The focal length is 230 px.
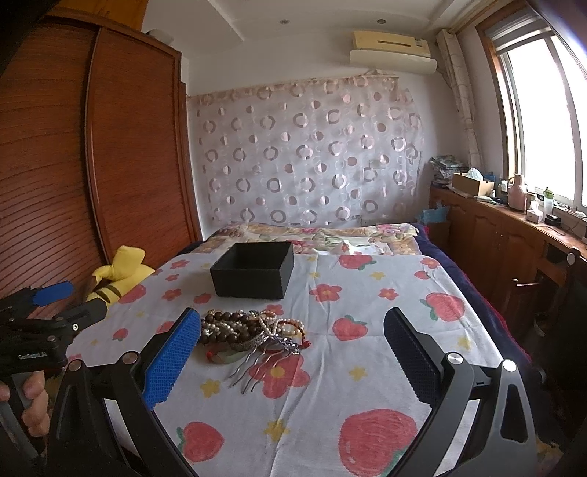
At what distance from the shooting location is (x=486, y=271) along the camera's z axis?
1102 mm

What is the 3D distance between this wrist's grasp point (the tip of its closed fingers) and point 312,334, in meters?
0.184

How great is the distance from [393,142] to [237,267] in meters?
2.022

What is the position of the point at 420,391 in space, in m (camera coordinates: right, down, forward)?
(0.048, 0.053, 0.061)

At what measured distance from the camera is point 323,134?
1930 mm

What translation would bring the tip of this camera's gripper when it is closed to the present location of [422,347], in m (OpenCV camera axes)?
(0.048, 0.001, -0.060)

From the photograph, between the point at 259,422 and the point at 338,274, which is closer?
the point at 259,422

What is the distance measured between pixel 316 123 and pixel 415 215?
1338mm

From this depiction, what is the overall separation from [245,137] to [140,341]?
7.054 feet

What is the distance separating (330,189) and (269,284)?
74.97 inches

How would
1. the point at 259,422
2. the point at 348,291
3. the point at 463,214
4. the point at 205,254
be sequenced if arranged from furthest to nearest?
the point at 463,214 → the point at 205,254 → the point at 348,291 → the point at 259,422

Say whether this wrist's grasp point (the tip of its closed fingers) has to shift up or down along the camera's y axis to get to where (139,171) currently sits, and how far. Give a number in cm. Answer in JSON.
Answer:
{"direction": "up", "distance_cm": 41.9}

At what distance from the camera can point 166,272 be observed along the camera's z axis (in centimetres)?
50.1

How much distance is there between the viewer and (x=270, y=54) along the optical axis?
1.667m

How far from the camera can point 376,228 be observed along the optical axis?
1.426 metres

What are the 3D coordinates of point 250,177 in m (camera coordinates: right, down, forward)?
(-0.417, -0.704, 2.169)

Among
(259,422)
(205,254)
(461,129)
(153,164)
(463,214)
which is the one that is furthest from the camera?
(461,129)

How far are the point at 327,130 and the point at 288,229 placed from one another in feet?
3.573

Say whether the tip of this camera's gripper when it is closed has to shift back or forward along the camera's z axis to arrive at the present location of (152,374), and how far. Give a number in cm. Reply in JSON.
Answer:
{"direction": "back", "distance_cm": 7.1}

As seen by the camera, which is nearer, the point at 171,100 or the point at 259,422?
the point at 259,422

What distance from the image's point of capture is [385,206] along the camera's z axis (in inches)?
81.95

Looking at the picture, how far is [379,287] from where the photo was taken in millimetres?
382

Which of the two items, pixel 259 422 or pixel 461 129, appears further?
pixel 461 129

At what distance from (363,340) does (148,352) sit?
26.4 centimetres

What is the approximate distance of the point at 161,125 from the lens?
1015 mm

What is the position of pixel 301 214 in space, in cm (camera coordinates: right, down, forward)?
(9.0, -33.2, 224.7)

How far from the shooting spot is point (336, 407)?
0.183m
